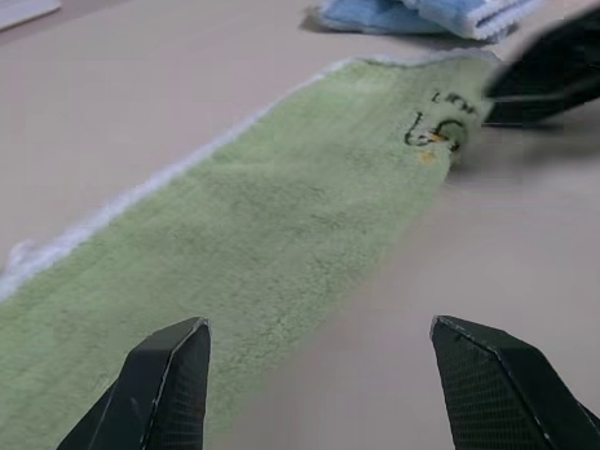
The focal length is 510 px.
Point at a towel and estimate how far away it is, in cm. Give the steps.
Location: (479, 9)
Edge pixels: (316, 9), (534, 9)
Apparent size = 534 - 316 = 218 px
True size: about 15.9 cm
Depth = focal length * true size / apparent size = 510 * 15.9 / 218 = 37.2 cm
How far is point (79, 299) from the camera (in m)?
0.20
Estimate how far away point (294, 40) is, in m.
0.38
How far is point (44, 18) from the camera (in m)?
0.47
